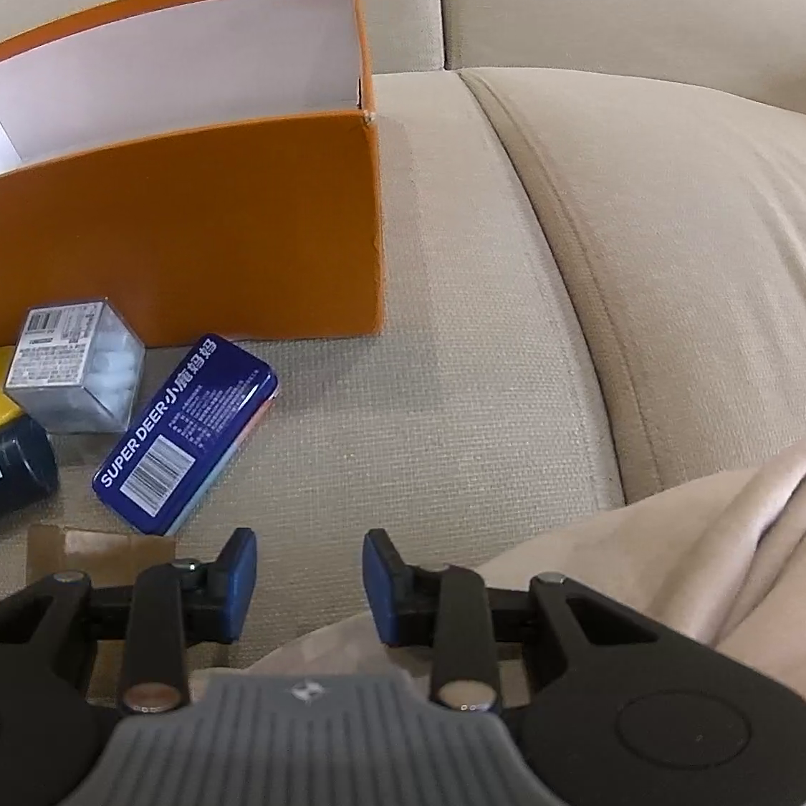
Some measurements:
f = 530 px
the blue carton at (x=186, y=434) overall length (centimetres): 9
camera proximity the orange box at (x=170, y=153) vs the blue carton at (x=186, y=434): orange box
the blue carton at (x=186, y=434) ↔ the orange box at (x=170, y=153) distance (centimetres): 11
